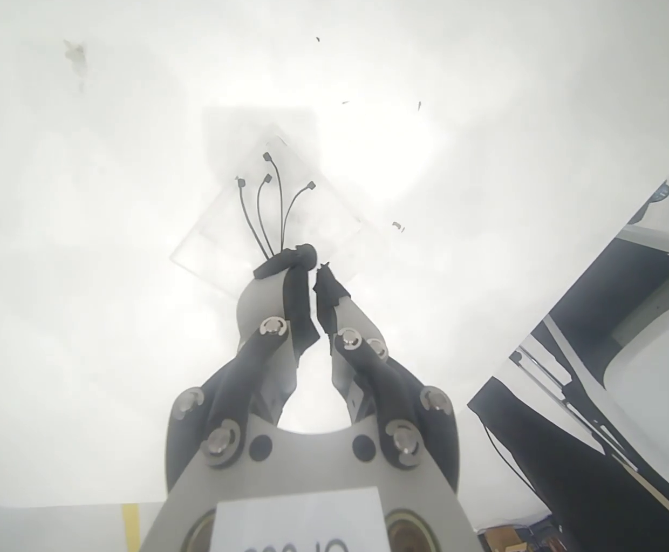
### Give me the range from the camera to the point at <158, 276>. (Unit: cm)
Depth: 18.2 centimetres.

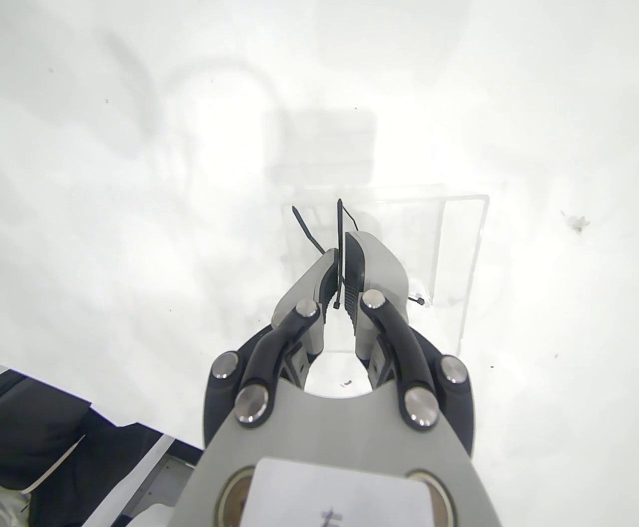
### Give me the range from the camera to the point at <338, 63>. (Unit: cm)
Depth: 12.1 centimetres.

